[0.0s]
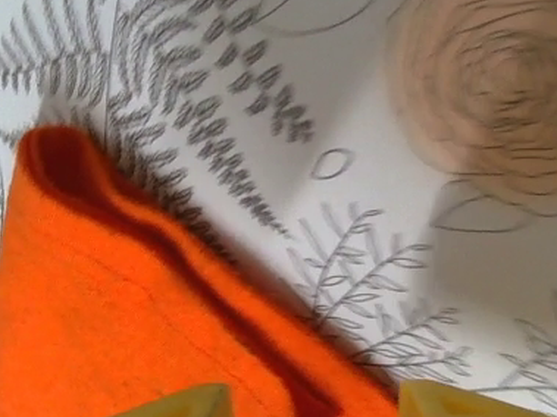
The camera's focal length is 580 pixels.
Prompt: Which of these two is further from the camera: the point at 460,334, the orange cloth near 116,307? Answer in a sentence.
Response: The orange cloth near 116,307 lies farther out.

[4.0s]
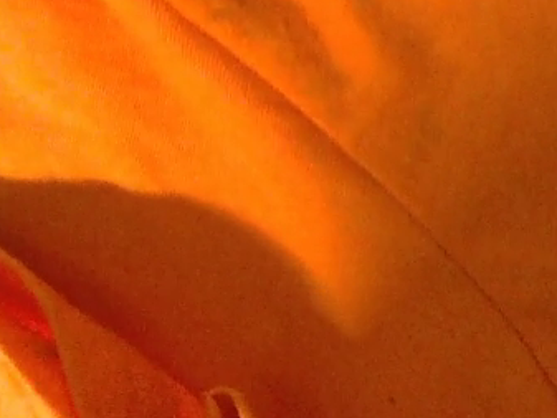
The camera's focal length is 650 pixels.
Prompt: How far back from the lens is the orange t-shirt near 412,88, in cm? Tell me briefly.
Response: Estimated at 9.8 cm.

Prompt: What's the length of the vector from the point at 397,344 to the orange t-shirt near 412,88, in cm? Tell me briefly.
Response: About 4.1 cm, straight-line.

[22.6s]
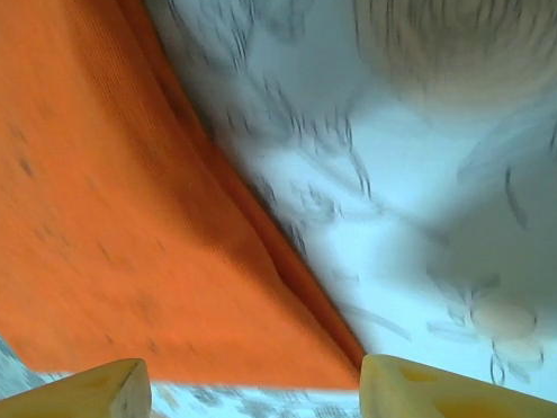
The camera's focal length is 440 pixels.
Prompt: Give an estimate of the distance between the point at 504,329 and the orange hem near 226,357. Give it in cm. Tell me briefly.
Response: Just about 8.8 cm.

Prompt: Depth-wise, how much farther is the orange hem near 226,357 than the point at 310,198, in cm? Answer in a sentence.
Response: The orange hem near 226,357 is farther by 4.4 cm.

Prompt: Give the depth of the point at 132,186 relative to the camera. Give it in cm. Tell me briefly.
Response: Approximately 11.4 cm.

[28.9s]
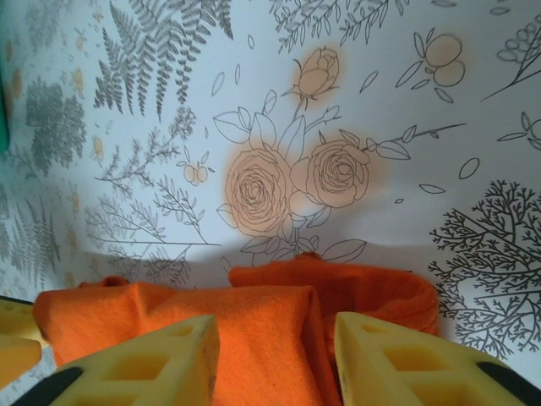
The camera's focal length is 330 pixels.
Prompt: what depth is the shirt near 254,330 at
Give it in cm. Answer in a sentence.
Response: I'd estimate 12.0 cm.

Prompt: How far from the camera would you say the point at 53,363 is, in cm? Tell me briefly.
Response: Depth: 34.0 cm.

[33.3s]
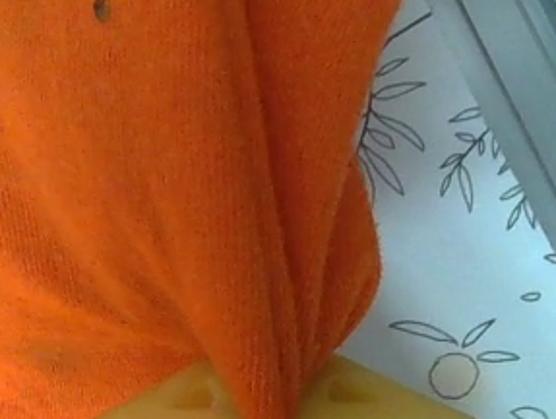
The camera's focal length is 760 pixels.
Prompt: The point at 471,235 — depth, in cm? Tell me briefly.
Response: Looks like 13.7 cm.

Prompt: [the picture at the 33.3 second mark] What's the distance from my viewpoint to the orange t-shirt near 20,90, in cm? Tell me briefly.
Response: 10.9 cm from the camera.

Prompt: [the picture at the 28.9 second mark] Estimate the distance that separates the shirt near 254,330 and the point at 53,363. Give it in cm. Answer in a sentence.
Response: I'd say 33.5 cm.

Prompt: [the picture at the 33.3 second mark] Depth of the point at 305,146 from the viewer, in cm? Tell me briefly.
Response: Depth: 8.9 cm.

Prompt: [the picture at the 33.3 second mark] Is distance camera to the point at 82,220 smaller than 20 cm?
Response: yes

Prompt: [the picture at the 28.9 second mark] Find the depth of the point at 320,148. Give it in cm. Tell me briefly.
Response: 13.1 cm.

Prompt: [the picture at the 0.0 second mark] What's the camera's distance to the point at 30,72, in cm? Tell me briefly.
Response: 14.2 cm from the camera.

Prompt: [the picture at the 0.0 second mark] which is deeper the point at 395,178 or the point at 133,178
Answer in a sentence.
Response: I'd go with the point at 133,178.

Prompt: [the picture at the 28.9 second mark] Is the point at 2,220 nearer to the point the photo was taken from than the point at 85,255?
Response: no

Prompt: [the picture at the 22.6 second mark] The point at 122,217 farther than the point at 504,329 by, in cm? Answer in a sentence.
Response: The gap is 3.0 cm.

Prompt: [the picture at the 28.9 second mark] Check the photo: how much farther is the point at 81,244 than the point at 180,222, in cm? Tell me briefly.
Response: About 8.3 cm.

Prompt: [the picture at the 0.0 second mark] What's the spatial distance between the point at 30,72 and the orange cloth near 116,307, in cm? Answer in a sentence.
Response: It comes to 6.1 cm.

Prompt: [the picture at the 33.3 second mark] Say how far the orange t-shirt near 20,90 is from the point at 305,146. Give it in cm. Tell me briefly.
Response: Roughly 4.7 cm in a straight line.

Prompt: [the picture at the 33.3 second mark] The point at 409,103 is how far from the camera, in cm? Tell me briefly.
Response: Roughly 13.5 cm from the viewpoint.

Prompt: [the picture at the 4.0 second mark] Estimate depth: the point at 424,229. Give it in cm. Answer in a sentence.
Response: It's roughly 10.2 cm from the lens.

